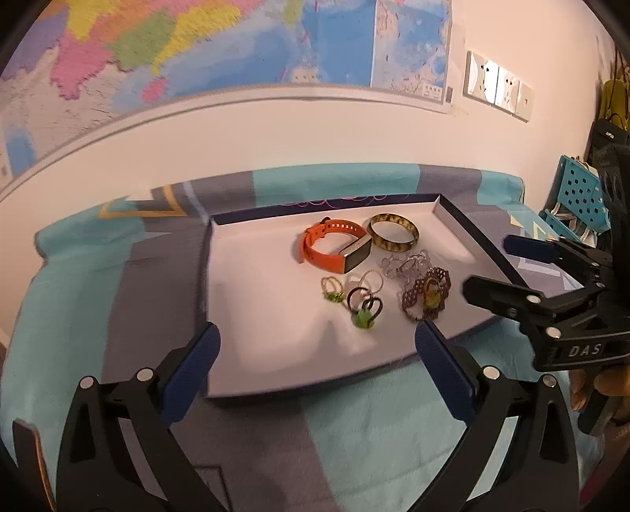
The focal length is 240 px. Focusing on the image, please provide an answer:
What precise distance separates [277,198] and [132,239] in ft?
0.699

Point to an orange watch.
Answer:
(337, 252)

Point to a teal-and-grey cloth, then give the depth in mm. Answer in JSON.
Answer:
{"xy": [118, 276], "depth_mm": 204}

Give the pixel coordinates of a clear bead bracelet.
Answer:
(406, 264)

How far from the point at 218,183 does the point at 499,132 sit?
1.738 ft

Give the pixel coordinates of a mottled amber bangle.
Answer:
[394,238]

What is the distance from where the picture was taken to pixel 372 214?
288mm

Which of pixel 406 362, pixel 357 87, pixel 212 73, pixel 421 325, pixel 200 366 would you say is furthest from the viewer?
pixel 357 87

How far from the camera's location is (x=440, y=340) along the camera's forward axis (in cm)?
8.6

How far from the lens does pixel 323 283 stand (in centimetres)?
21.5

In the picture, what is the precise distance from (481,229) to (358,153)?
0.213 metres

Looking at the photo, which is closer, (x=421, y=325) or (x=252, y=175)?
(x=421, y=325)

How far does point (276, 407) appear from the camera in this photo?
0.444 ft

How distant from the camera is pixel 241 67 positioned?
8.25 inches

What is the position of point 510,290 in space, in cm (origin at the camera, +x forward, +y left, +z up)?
(10.5, -11.1, -2.1)

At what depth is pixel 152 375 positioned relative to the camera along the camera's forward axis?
60 mm

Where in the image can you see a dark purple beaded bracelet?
(427, 294)

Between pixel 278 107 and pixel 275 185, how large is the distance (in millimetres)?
102

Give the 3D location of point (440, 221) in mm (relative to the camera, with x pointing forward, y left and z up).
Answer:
(300, -170, 45)

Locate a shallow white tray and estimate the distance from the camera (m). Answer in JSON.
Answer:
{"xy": [252, 315], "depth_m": 0.187}

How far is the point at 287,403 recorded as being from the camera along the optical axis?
138 millimetres

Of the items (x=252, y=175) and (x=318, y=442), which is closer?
(x=318, y=442)

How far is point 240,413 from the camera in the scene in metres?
0.130
